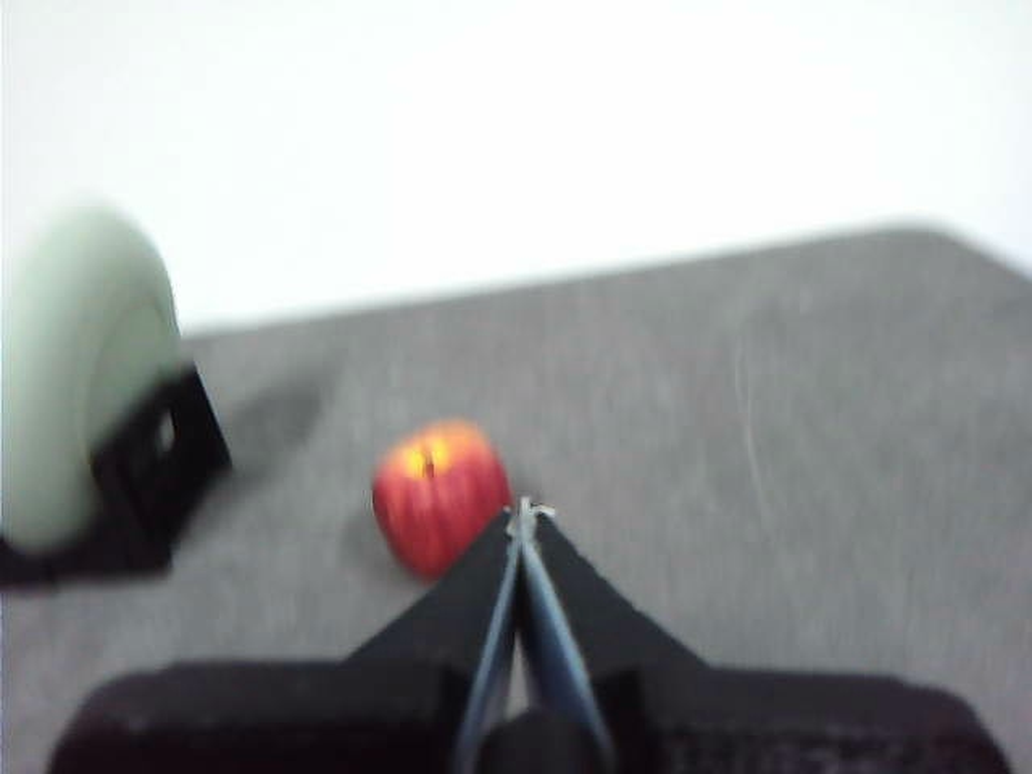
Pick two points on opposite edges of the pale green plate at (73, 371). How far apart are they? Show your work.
Real size ≈ 17.3 cm
Edge pixels: (89, 520), (93, 209)
Size in the image = sqrt((93 - 89)^2 + (520 - 209)^2) = 311 px
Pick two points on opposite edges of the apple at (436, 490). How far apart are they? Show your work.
Real size ≈ 7.4 cm
Edge pixels: (387, 541), (487, 440)
Size in the image = sqrt((487 - 387)^2 + (541 - 440)^2) = 142 px
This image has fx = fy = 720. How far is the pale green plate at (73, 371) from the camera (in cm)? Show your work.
Distance = focal length * real size / size in the image = 720 * 17.3 / 311 = 40.1 cm
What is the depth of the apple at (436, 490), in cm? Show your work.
Distance = focal length * real size / size in the image = 720 * 7.4 / 142 = 37.5 cm
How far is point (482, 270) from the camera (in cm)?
77.8
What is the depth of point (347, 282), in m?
0.78
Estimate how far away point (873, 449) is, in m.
0.43
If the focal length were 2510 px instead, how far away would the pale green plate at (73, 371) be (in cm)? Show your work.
Distance = focal length * real size / size in the image = 2510 * 17.3 / 311 = 139.6 cm
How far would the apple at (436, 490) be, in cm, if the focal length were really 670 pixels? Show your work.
Distance = focal length * real size / size in the image = 670 * 7.4 / 142 = 34.9 cm
